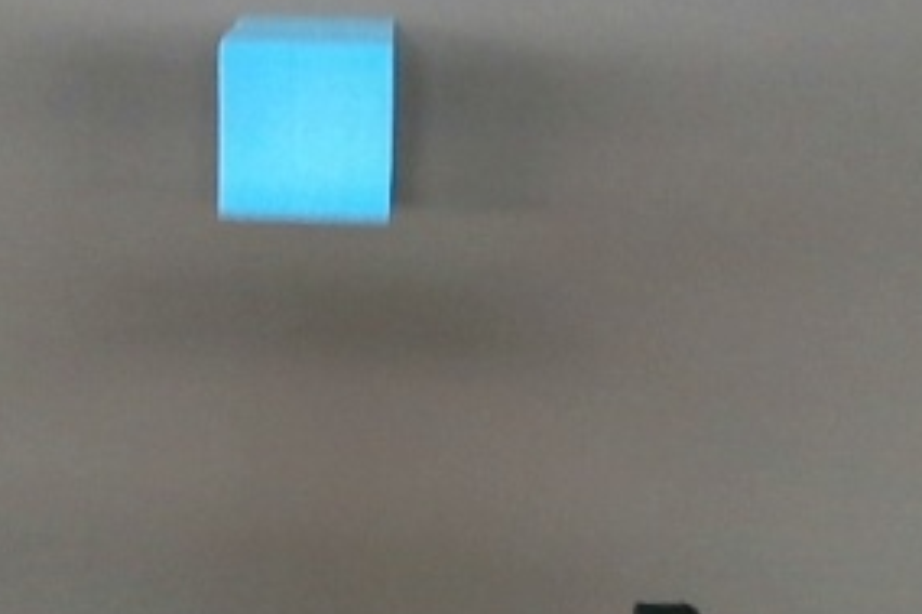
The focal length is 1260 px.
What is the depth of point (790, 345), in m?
0.496
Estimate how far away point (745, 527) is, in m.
0.514
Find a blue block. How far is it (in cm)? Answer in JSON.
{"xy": [303, 79], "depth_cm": 42.4}
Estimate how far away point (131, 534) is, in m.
0.527
